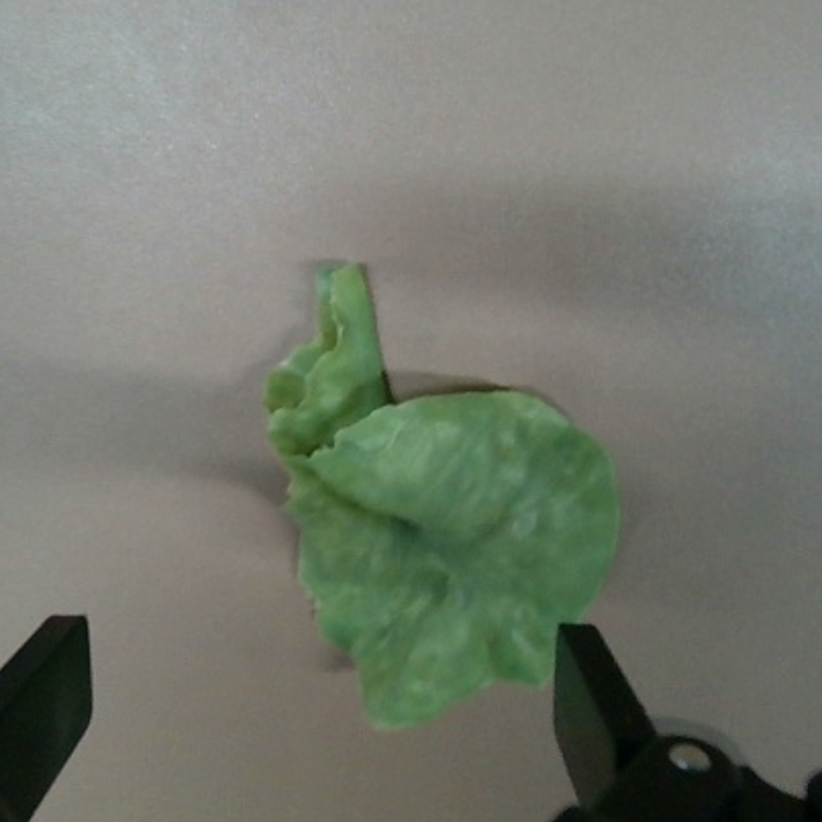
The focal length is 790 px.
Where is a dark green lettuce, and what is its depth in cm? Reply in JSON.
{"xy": [451, 547], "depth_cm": 23.6}
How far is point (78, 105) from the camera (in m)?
0.225
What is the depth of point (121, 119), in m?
0.225
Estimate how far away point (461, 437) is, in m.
0.220
